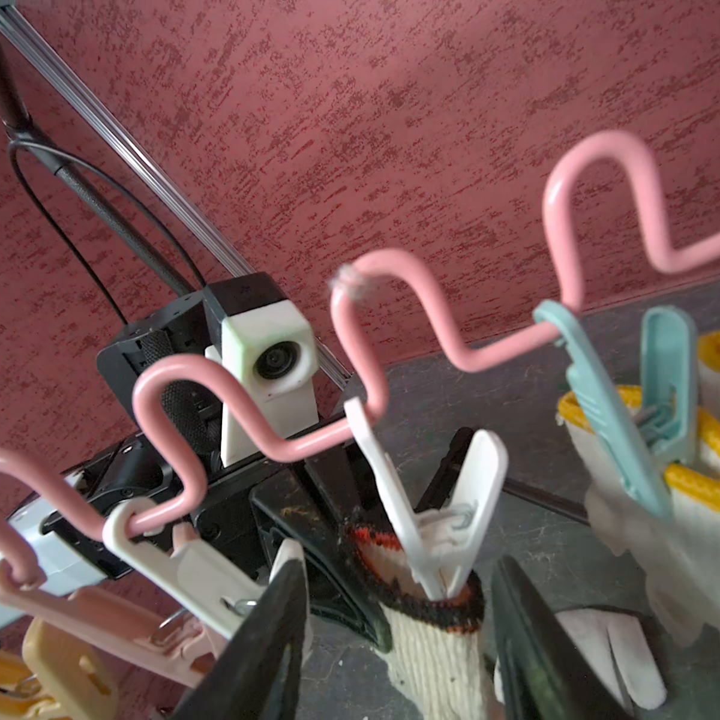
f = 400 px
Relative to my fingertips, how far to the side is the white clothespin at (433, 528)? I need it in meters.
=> Right: 0.010 meters.
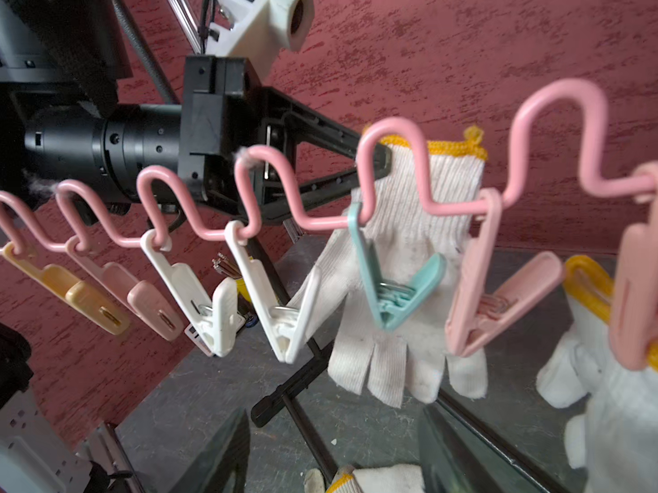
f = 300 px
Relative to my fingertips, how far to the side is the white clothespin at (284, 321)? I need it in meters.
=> Left: 0.029 meters.
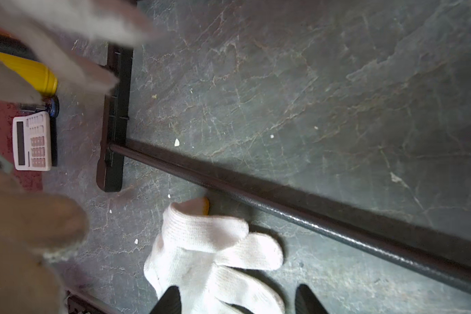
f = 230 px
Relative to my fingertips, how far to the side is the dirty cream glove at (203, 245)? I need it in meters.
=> Left: 0.029 meters.
